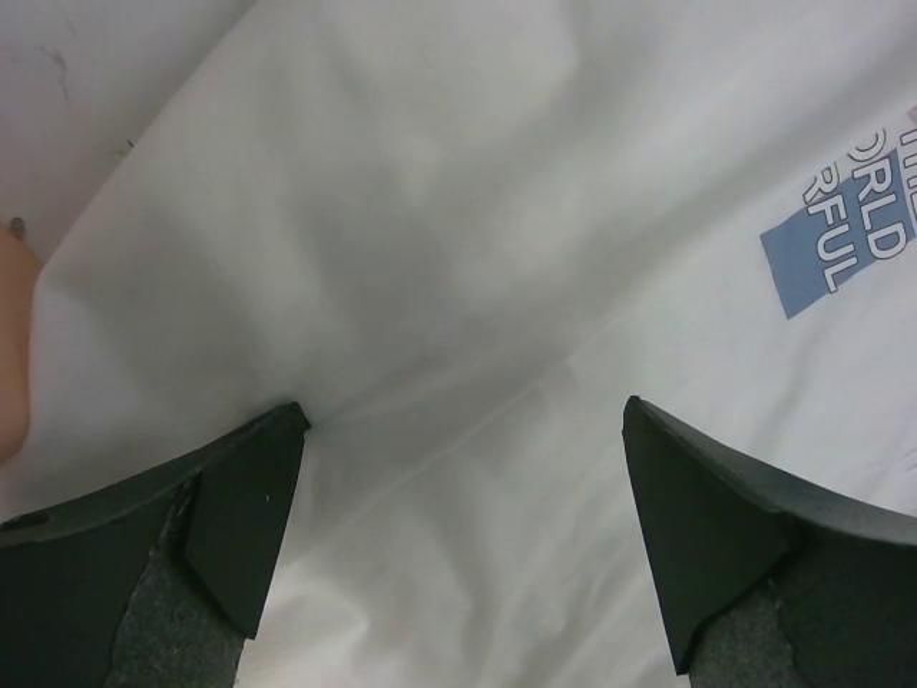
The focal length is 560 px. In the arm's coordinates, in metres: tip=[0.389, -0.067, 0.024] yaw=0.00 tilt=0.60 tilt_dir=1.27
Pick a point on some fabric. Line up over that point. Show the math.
Fabric: at (450, 225)
Going straight down, the gripper lands at: (451, 397)
Offset right in the picture ≈ 0.001 m
Offset up in the picture ≈ 0.048 m
Picture right, in the arm's axes = (cos(yaw), sin(yaw)) = (cos(0.00), sin(0.00)) = (1.000, 0.000)
Picture up, in the arm's axes = (-sin(yaw), cos(yaw)) = (0.000, 1.000)
Move = offset right × picture right + offset up × picture up = 0.001 × (1.000, 0.000) + 0.048 × (0.000, 1.000) = (0.001, 0.048) m
Target = tip + move = (0.389, -0.067) + (0.001, 0.048) = (0.390, -0.019) m
Length of the move = √(0.001² + 0.048²) = 0.048 m
Already lined up (within 0.02 m)? 0.048 ≥ 0.02, so no
